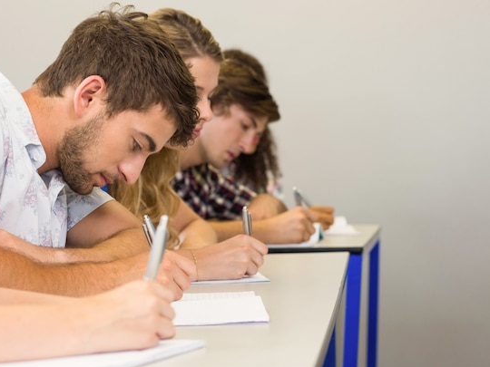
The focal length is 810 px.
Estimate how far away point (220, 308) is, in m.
1.167
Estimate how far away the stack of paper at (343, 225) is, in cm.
287.5
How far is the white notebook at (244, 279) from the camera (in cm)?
157.8
